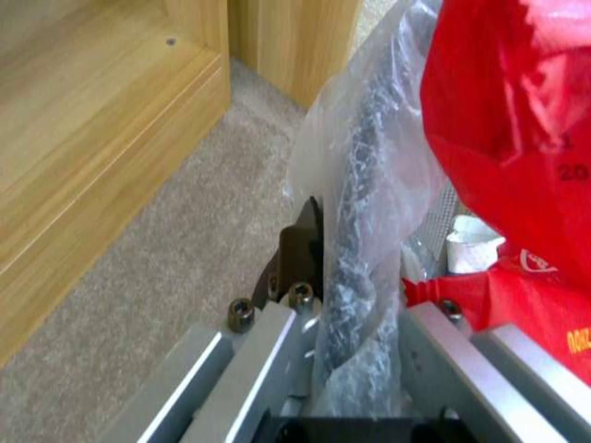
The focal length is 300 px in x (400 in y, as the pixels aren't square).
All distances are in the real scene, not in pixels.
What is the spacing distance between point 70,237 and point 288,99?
38.4 cm

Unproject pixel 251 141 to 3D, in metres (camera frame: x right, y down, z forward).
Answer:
(-0.073, -0.107, 0.516)

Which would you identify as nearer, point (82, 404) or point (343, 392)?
point (343, 392)

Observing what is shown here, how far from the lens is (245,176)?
1.594ft

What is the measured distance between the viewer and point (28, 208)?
31.9cm

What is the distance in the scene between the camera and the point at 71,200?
331 millimetres

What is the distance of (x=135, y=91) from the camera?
404 millimetres

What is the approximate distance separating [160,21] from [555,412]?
55.1 cm

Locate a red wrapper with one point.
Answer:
(511, 123)

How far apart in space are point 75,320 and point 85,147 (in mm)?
159

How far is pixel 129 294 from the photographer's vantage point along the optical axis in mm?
386

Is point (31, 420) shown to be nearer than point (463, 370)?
No

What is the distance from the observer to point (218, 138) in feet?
1.67

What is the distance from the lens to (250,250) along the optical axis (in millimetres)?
436

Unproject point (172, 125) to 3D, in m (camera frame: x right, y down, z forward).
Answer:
(-0.172, -0.105, 0.422)

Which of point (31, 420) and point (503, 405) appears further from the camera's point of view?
point (31, 420)

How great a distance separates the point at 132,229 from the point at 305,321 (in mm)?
398

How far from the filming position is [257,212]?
0.46 metres
